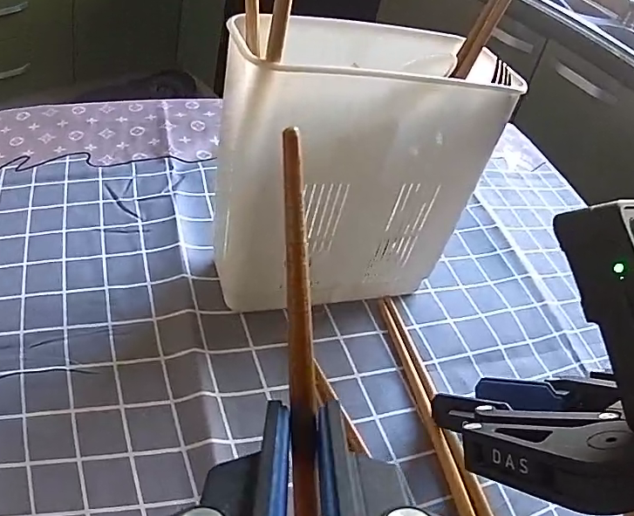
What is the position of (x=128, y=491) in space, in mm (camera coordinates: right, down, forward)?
(-87, 107, 221)

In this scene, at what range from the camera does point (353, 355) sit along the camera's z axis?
1.004 ft

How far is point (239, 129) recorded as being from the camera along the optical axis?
0.761ft

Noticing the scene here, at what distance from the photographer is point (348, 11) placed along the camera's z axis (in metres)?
1.18

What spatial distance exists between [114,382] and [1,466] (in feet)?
0.25

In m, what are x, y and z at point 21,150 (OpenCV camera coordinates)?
(-0.238, -0.090, 0.383)

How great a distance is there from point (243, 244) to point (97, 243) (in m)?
0.12

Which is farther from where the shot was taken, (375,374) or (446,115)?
(375,374)

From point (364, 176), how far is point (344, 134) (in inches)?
1.19

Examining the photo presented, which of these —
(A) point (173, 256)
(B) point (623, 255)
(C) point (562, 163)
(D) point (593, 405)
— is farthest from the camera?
(C) point (562, 163)

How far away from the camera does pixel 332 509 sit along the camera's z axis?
0.274 feet

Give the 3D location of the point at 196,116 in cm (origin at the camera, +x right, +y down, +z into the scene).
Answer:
(-10.6, -12.6, 45.8)

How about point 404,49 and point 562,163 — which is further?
point 562,163

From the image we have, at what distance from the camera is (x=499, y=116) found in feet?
0.83

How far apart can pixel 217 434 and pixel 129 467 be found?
47 millimetres

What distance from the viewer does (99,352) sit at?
0.893ft

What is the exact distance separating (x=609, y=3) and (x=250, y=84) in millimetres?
1317

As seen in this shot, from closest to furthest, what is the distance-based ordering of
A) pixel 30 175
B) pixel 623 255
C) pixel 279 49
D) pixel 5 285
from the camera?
pixel 623 255 < pixel 279 49 < pixel 5 285 < pixel 30 175

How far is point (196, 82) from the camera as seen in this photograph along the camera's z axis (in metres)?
1.88

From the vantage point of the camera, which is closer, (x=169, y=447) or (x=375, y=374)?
(x=169, y=447)

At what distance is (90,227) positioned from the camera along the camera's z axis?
336mm

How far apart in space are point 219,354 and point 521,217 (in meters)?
0.30

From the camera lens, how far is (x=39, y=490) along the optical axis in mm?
209
